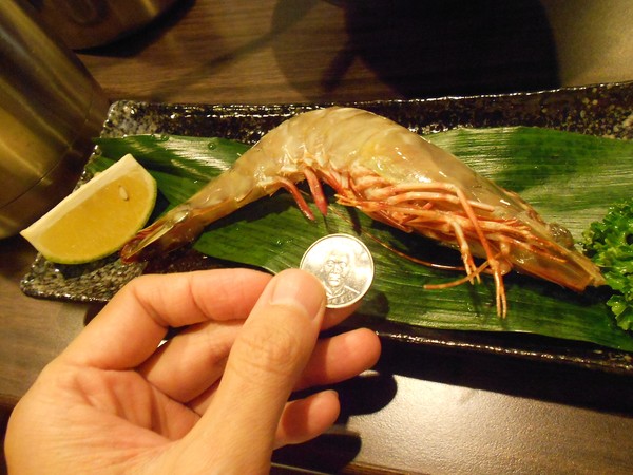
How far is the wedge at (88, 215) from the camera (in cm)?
22.6
